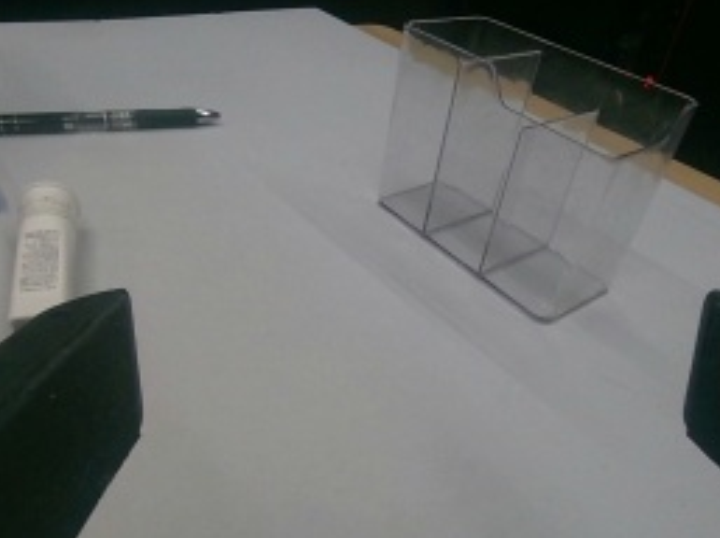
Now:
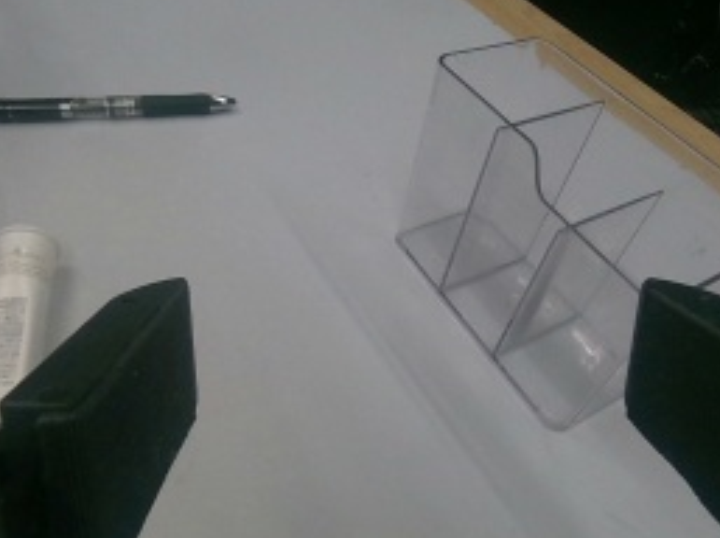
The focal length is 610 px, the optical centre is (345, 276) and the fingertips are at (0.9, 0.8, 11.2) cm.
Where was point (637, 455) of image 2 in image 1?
[620, 333]
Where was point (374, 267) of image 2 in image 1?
[360, 222]
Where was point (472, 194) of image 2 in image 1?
[440, 148]
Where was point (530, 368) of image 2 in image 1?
[515, 283]
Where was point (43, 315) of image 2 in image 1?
[73, 249]
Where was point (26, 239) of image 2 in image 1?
[52, 192]
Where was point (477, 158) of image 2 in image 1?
[443, 105]
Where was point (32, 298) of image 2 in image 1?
[64, 232]
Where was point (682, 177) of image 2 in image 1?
[614, 96]
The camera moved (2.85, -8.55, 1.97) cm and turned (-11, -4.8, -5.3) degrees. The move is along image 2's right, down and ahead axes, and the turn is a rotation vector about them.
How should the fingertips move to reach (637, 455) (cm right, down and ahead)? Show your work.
In image 1: (620, 333)
Lens distortion: small
With the camera's turn undone = (620, 333) rotated by (11, 4.8, 5.3) degrees = (682, 244)
Disparity in y = 244 - 455 = -211 px
Pixels from centre = 244 - 276 = -32 px
Depth = (focal length * move down - pixels from centre * move ahead) / disparity = (610 * (-8.55) - (-32) * 1.97) / (-211) = (-5215.5 - (-63.04)) / (-211) = -5152.46 / (-211) = 24.4 cm
Right of the camera = (x - centre x) * depth / focal length = (637 - 345) * 24.4 / 610 = 11.7 cm
Down from the camera = (y - centre y) * depth / focal length = (455 - 276) * 24.4 / 610 = 7.2 cm
Offset = (right, down, depth) - fingertips = (11.7, 7.2, 24.4) - (0.9, 0.8, 11.2) = (10.8, 6.4, 13.2) cm
Would closing now pinch that exact spot? no
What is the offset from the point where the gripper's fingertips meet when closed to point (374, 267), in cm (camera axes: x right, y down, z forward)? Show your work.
In image 1: (360, 222)
Lens distortion: small
With the camera's turn undone = (360, 222) rotated by (11, 4.8, 5.3) degrees = (424, 104)
Disparity in y = 104 - 267 = -163 px
Pixels from centre = 104 - 276 = -172 px
Depth = (focal length * move down - pixels from centre * move ahead) / disparity = (610 * (-8.55) - (-172) * 1.97) / (-163) = (-5215.5 - (-338.84)) / (-163) = -4876.66 / (-163) = 29.9 cm
Right of the camera = (x - centre x) * depth / focal length = (374 - 345) * 29.9 / 610 = 1.4 cm
Down from the camera = (y - centre y) * depth / focal length = (267 - 276) * 29.9 / 610 = -0.4 cm
Offset = (right, down, depth) - fingertips = (1.4, -0.4, 29.9) - (0.9, 0.8, 11.2) = (0.5, -1.2, 18.7) cm
Would closing now pinch that exact spot? no
